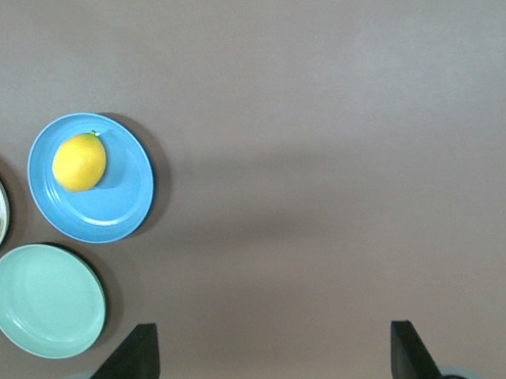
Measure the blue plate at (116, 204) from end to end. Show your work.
Physical span ≈ 19.5 cm
Edges: (42, 129), (138, 226)
Span in pixels = sqrt((138 - 42)^2 + (226 - 129)^2) = 136 px
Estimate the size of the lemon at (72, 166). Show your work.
Physical span ≈ 7.5 cm
Edges: (54, 176), (104, 151)
Span in pixels = sqrt((104 - 54)^2 + (176 - 151)^2) = 56 px
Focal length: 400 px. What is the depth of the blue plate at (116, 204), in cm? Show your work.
Distance from the camera = focal length * physical span / span in pixels = 400 * 19.5 / 136 = 57.4 cm
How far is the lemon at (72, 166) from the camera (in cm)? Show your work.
Distance from the camera = focal length * physical span / span in pixels = 400 * 7.5 / 56 = 53.6 cm
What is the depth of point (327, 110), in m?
0.548
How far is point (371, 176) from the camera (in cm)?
55.8
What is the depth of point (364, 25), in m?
0.523
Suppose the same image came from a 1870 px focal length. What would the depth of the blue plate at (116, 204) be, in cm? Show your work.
Distance from the camera = focal length * physical span / span in pixels = 1870 * 19.5 / 136 = 268.1 cm
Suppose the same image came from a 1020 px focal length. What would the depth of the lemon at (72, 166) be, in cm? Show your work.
Distance from the camera = focal length * physical span / span in pixels = 1020 * 7.5 / 56 = 136.6 cm
